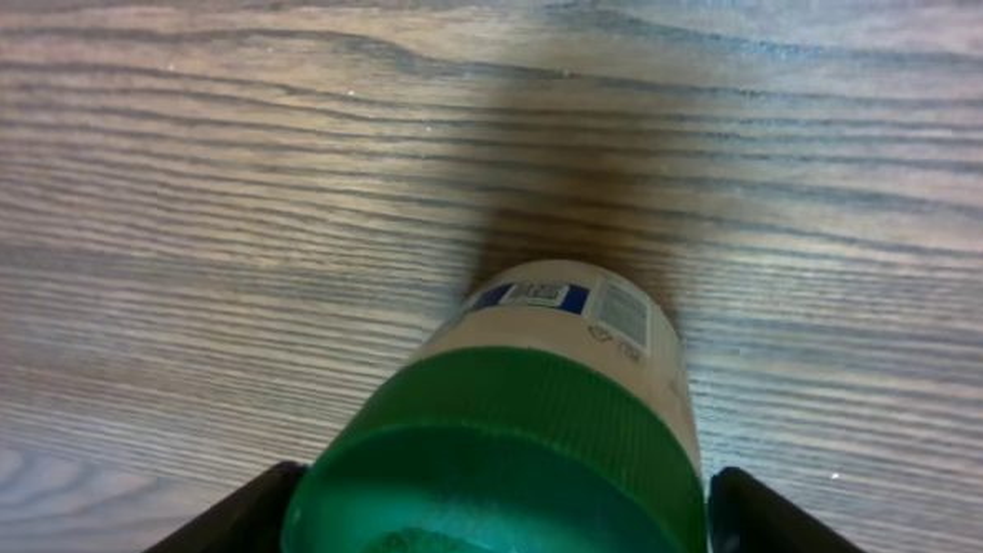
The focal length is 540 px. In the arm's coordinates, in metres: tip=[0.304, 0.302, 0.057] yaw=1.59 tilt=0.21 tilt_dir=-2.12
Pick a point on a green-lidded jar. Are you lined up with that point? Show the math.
Green-lidded jar: at (503, 482)
Spot straight below the gripper: (565, 348)
Offset right in the picture: about 0.002 m
Offset up in the picture: about 0.019 m (measured parallel to the ground, though from here the point appears below the landing spot)
Picture right, in the arm's axes = (cos(yaw), sin(yaw)) = (cos(1.59), sin(1.59)) = (-0.019, 1.000)
Picture up, in the arm's axes = (-sin(yaw), cos(yaw)) = (-1.000, -0.019)
Move = offset right * picture right + offset up * picture up = 0.002 * (-0.019, 1.000) + 0.019 * (-1.000, -0.019) = (-0.019, 0.002) m
Target = tip + move = (0.304, 0.302) + (-0.019, 0.002) = (0.285, 0.304) m
Distance to move = sqrt((-0.019)^2 + 0.002^2) = 0.019 m
Lined up (within 0.02 m)? 0.019 < 0.02, so yes
